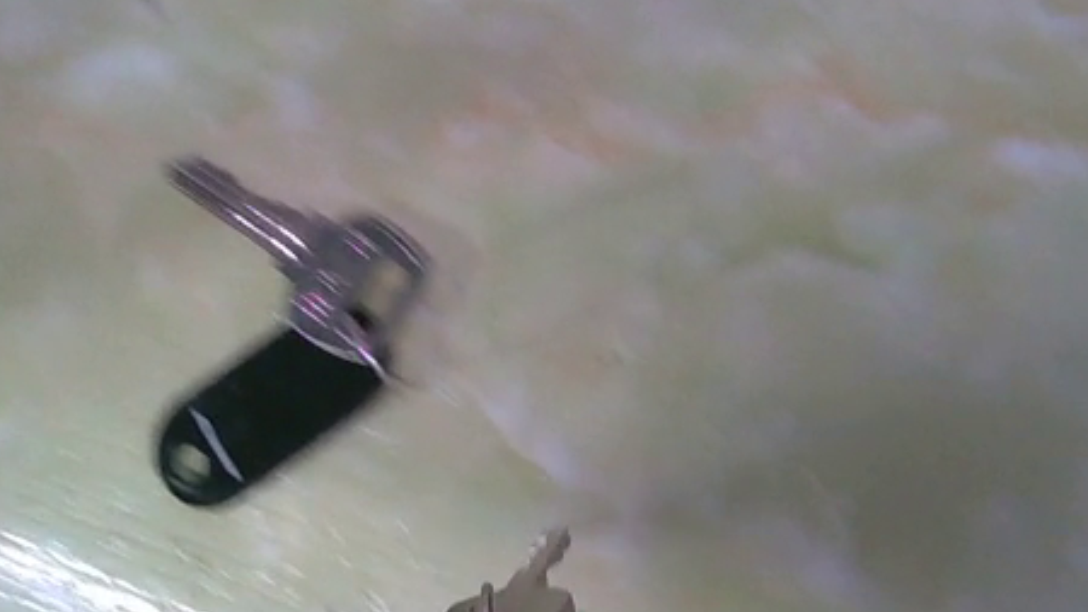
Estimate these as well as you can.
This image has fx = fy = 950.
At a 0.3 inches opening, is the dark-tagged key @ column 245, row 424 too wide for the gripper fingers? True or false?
True
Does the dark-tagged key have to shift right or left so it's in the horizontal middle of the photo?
Right
